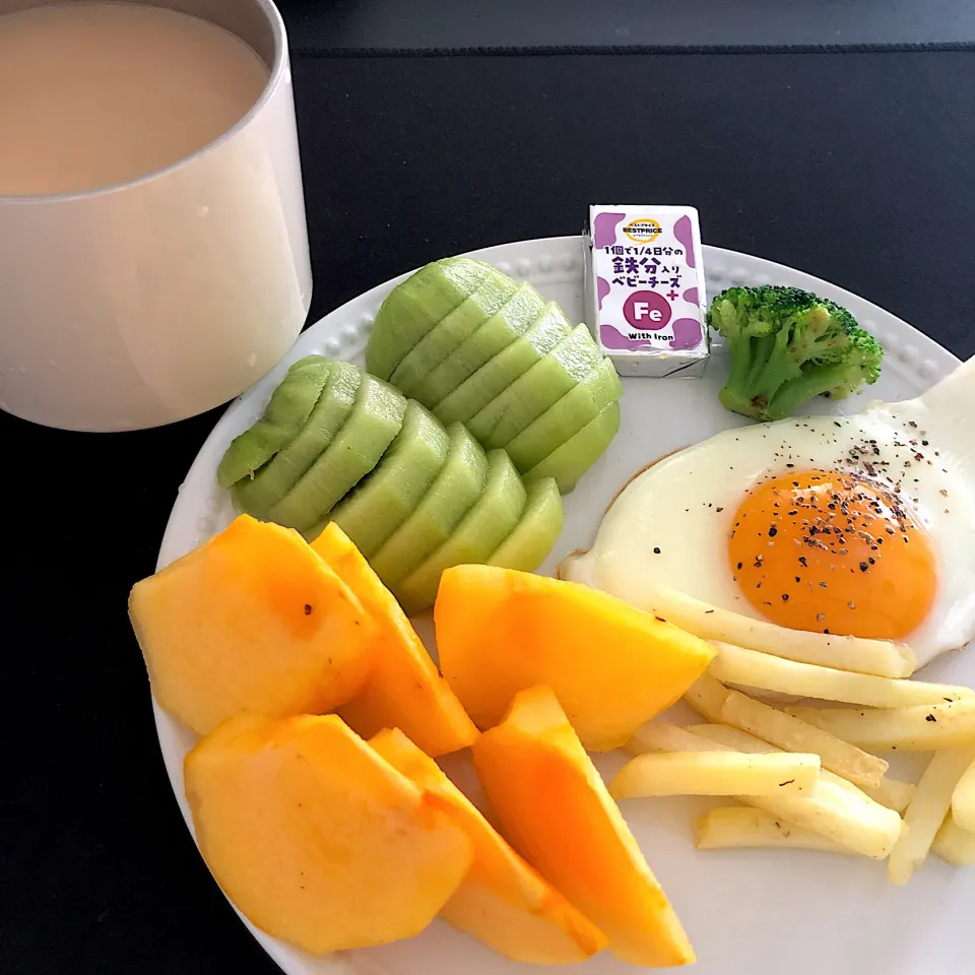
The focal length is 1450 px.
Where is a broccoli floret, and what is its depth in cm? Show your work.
Position in the image: (789, 349)
Edges: (708, 323), (879, 364)
Apparent size = √((879 − 708)² + (364 − 323)²) = 176 px
Actual size ≈ 3.9 cm
Distance = focal length × actual size ÷ apparent size = 1450 × 3.9 ÷ 176 = 32.1 cm
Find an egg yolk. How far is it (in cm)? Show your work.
Position in the image: (832, 556)
Edges: (732, 521), (933, 592)
Apparent size = √((933 − 732)² + (592 − 521)²) = 213 px
Actual size ≈ 4.5 cm
Distance = focal length × actual size ÷ apparent size = 1450 × 4.5 ÷ 213 = 30.6 cm
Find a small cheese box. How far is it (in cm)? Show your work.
Position in the image: (648, 288)
Edges: (632, 205), (664, 374)
Apparent size = √((664 − 632)² + (374 − 205)²) = 172 px
Actual size ≈ 4.0 cm
Distance = focal length × actual size ÷ apparent size = 1450 × 4.0 ÷ 172 = 33.7 cm
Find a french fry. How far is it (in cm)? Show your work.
Position in the image: (780, 638)
Edges: (642, 603), (912, 668)
Apparent size = √((912 − 642)² + (668 − 603)²) = 278 px
Actual size ≈ 5.6 cm
Distance = focal length × actual size ÷ apparent size = 1450 × 5.6 ÷ 278 = 29.2 cm
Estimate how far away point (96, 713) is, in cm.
29.3
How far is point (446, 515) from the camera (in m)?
0.294
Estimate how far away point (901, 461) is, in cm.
32.1
